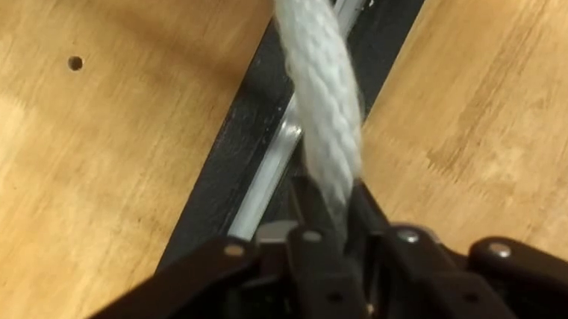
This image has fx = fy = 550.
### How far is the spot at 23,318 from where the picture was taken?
356 millimetres.

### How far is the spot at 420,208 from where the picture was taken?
355 millimetres.

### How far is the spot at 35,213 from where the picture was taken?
348 millimetres.

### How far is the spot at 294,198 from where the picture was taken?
156 millimetres.

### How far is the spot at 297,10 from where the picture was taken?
163 millimetres.

